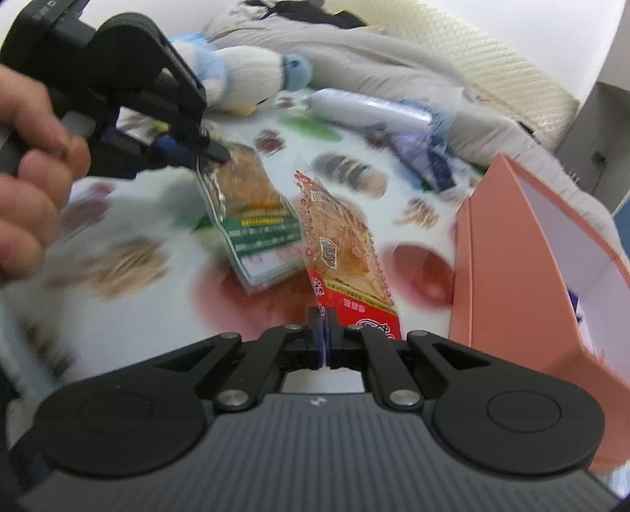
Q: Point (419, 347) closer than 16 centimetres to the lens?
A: yes
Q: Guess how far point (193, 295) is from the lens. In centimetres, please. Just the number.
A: 18.0
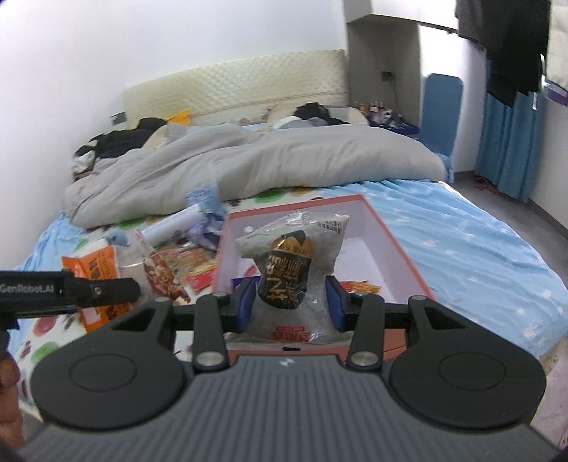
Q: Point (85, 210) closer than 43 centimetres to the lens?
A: no
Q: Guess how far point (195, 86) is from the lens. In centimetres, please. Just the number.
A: 172.4
